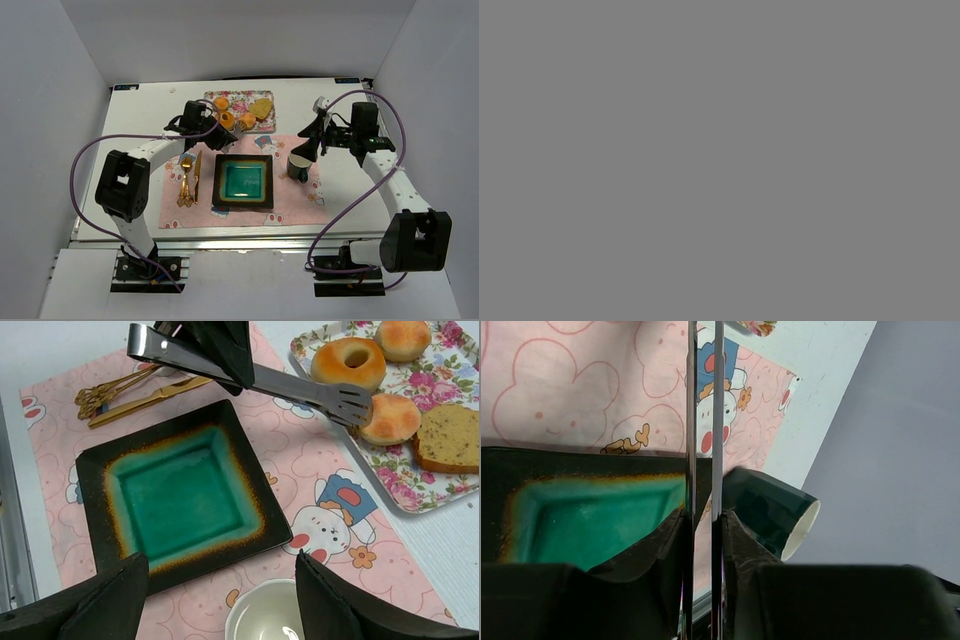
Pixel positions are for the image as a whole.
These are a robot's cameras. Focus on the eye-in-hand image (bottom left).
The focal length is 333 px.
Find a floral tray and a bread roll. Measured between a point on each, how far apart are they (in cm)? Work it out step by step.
Floral tray: at (404, 495), depth: about 36.9 cm
Bread roll: at (392, 417), depth: about 36.4 cm
Difference across the image: about 8.7 cm
Depth difference = 36.9 - 36.4 = 0.5 cm
Total distance = sqrt(difference across the image^2 + depth difference^2) = sqrt(8.7^2 + 0.5^2) = 8.7 cm
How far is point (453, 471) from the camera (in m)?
0.368
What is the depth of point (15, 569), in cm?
39.3
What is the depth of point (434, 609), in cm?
32.3
